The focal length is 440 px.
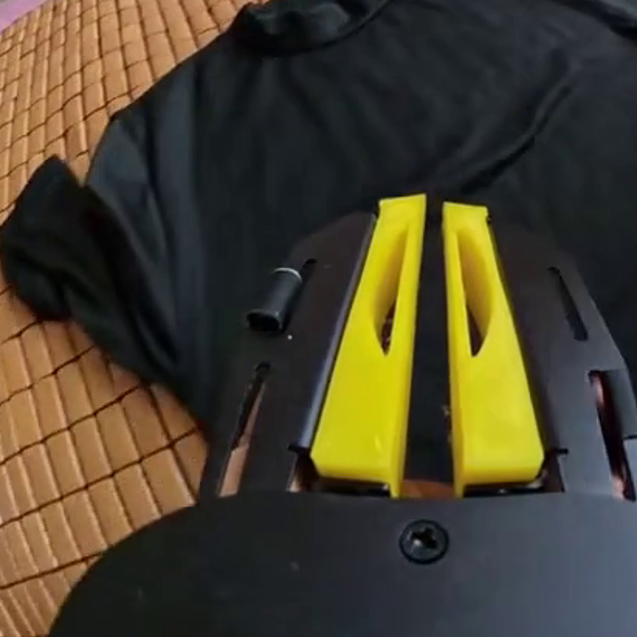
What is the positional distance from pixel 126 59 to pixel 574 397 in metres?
0.48

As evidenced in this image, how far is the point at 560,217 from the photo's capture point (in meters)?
0.24

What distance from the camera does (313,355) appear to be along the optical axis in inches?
3.30

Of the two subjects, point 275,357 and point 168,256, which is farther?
point 168,256

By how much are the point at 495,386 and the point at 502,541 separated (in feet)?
0.10

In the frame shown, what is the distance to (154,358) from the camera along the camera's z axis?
264 millimetres

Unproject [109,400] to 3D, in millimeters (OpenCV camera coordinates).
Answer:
(-138, 58, 282)

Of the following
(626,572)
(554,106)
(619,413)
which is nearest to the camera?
(626,572)

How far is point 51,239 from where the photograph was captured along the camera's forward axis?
0.922 ft

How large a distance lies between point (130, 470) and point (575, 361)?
0.884 feet

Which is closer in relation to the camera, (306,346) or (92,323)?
(306,346)

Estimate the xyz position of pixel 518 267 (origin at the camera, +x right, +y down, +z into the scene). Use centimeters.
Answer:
(4.4, -1.0, 8.9)

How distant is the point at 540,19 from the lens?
285 millimetres

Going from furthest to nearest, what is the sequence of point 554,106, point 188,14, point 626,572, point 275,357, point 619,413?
point 188,14 → point 554,106 → point 275,357 → point 619,413 → point 626,572

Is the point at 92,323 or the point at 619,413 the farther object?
the point at 92,323

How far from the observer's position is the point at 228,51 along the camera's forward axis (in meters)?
0.34

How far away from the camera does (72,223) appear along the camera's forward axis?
0.928 ft

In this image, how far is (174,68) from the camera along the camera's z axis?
0.35 m

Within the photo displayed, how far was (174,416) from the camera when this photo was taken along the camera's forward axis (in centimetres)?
26.7

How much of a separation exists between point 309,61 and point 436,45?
0.358 ft

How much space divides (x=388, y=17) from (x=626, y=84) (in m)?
0.22

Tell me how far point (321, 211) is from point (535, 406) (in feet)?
0.75

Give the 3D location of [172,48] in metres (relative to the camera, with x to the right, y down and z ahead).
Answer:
(-0.160, -0.249, 0.372)
